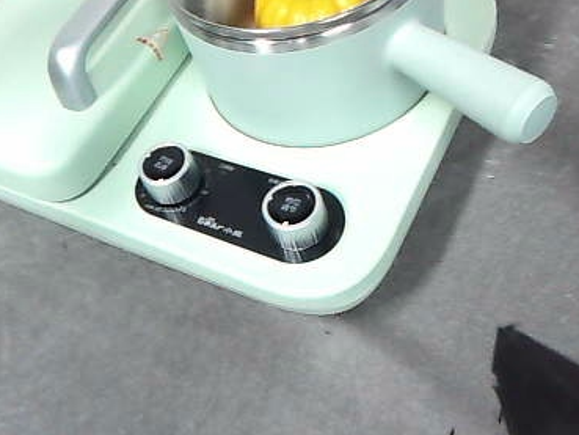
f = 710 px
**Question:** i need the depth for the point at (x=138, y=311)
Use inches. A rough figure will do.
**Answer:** 18 inches.

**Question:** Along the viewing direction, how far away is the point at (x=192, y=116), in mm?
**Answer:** 453 millimetres.

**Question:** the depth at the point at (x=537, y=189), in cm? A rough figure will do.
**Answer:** 44 centimetres.

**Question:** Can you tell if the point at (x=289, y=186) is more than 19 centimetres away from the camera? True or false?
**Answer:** True.

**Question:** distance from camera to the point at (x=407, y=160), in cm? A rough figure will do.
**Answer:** 40 centimetres.

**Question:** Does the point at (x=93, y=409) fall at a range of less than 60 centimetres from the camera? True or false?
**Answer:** True.

